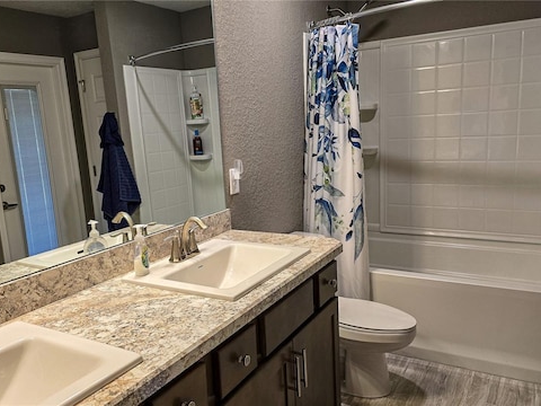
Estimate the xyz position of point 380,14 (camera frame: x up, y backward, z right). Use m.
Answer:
(1.35, -3.42, 0.78)

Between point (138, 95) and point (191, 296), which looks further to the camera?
point (138, 95)

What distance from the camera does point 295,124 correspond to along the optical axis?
2798 mm

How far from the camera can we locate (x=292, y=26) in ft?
8.86

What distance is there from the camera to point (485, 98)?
3195 mm

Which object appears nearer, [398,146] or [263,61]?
[263,61]

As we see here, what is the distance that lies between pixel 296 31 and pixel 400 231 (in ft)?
5.56

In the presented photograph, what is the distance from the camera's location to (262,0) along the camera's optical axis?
94.9 inches

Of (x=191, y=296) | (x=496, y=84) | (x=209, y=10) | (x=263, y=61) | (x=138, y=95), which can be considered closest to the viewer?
(x=191, y=296)

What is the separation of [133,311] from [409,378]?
1789 mm

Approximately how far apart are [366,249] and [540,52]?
65.1 inches

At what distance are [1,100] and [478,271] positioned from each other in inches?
122

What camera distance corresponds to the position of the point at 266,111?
2.49 meters

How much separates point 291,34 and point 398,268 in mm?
1879

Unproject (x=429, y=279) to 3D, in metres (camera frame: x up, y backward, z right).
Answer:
(-0.41, -2.58, 0.85)

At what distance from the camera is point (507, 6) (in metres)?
3.07

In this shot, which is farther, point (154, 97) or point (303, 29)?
point (303, 29)

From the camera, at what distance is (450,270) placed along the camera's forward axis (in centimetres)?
341

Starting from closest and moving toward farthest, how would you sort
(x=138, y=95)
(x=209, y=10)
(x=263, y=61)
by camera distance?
(x=138, y=95), (x=209, y=10), (x=263, y=61)

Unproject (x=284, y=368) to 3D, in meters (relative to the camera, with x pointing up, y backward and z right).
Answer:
(-0.52, -1.49, 0.04)

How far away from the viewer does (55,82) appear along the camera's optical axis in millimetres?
1371

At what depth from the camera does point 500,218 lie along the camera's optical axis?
328cm

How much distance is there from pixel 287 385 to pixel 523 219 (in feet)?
7.82
